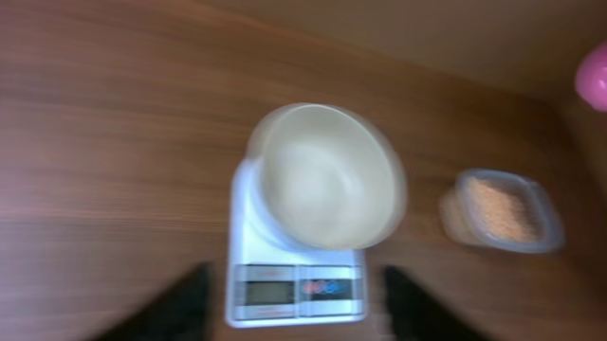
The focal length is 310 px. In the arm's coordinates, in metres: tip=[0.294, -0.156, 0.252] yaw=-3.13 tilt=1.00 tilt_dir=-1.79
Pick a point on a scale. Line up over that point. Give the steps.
Scale: pixel (296, 283)
Spot straight below the gripper: (216, 320)
Error right in the image ≈ 0.080 m
Error up in the image ≈ 0.038 m
Image right, in the arm's axes = (cos(yaw), sin(yaw)) = (cos(-3.13), sin(-3.13)) = (-1.000, -0.012)
Image up, in the arm's axes = (-sin(yaw), cos(yaw)) = (0.012, -1.000)
Move = error right * image right + error up * image up = 0.080 * (-1.000, -0.012) + 0.038 * (0.012, -1.000) = (-0.080, -0.039) m
Goal = tip + move = (0.294, -0.156) + (-0.080, -0.039) = (0.214, -0.195) m
Length of the move = sqrt((-0.080)^2 + (-0.039)^2) = 0.089 m
Lined up before the move (within 0.02 m)? 0.089 >= 0.02, so no
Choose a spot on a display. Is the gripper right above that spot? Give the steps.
Display: pixel (266, 293)
Spot straight below the gripper: (216, 320)
Error right in the image ≈ 0.048 m
Error up in the image ≈ 0.026 m
Image right, in the arm's axes = (cos(yaw), sin(yaw)) = (cos(-3.13), sin(-3.13)) = (-1.000, -0.012)
Image up, in the arm's axes = (-sin(yaw), cos(yaw)) = (0.012, -1.000)
Move = error right * image right + error up * image up = 0.048 * (-1.000, -0.012) + 0.026 * (0.012, -1.000) = (-0.048, -0.027) m
Goal = tip + move = (0.294, -0.156) + (-0.048, -0.027) = (0.246, -0.183) m
Length of the move = sqrt((-0.048)^2 + (-0.027)^2) = 0.055 m
Lined up (within 0.02 m)? 0.055 >= 0.02, so no
